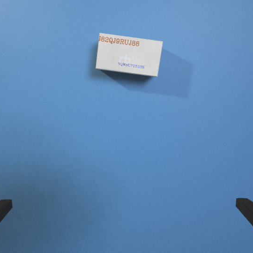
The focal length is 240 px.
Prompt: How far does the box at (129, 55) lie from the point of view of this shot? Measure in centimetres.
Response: 30.7 cm from the camera.

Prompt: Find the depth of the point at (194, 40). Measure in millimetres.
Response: Depth: 348 mm.

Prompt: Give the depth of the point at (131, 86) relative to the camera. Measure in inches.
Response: Roughly 14.2 in from the viewpoint.

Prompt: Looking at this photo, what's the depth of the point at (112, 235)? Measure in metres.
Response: Around 0.412 m.

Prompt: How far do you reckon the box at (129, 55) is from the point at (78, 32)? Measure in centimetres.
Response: 9.3 cm or so.

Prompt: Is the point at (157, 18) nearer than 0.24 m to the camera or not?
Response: No.

